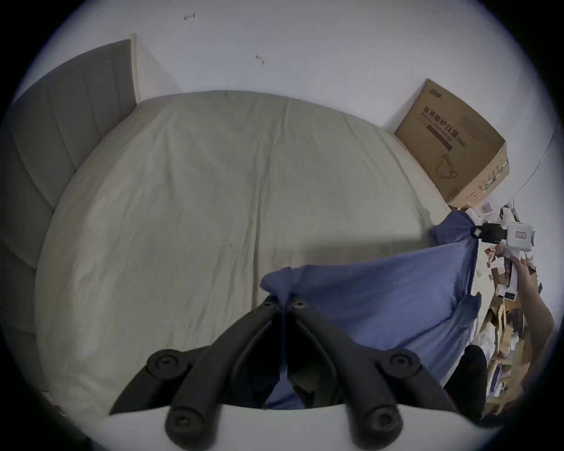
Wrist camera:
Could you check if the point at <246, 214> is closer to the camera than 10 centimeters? No
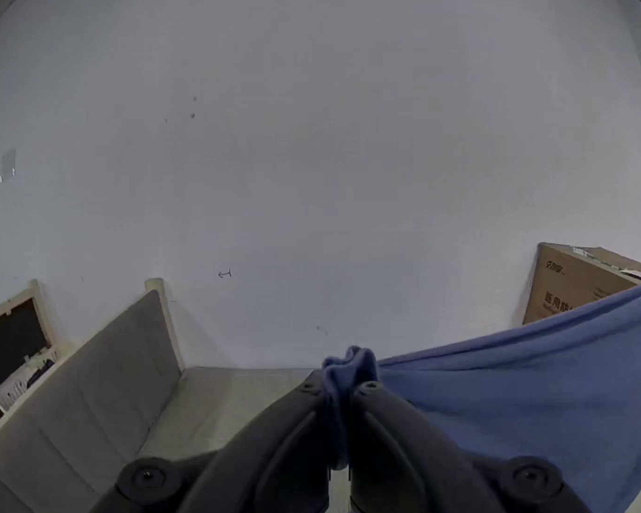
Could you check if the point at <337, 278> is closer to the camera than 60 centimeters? No
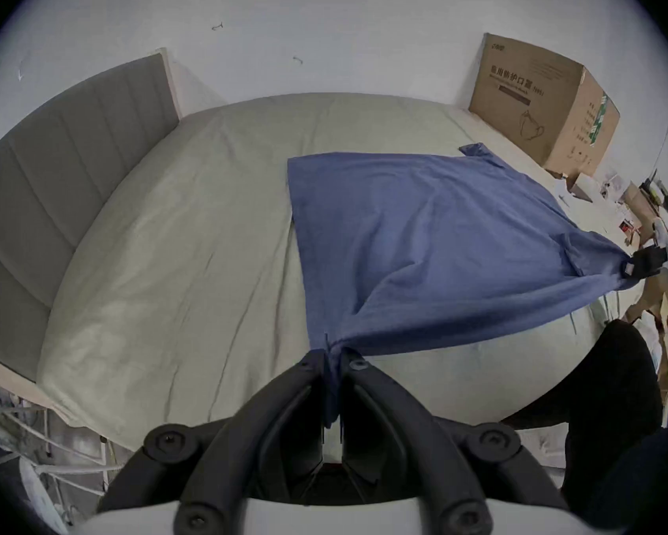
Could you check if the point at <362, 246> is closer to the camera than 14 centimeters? No
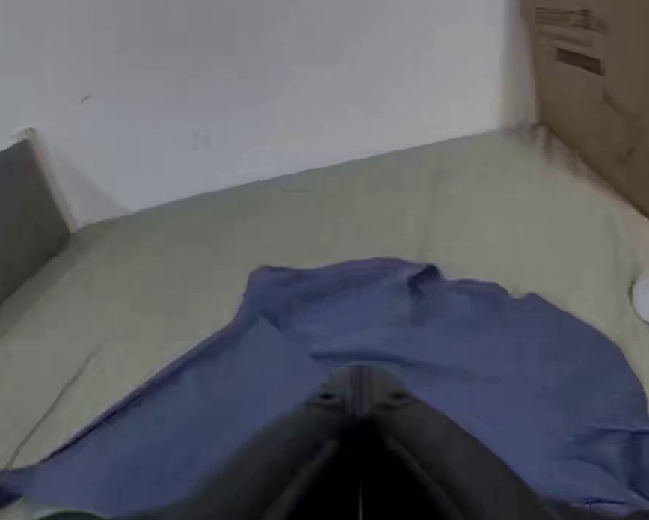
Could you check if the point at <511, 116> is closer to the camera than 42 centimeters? No
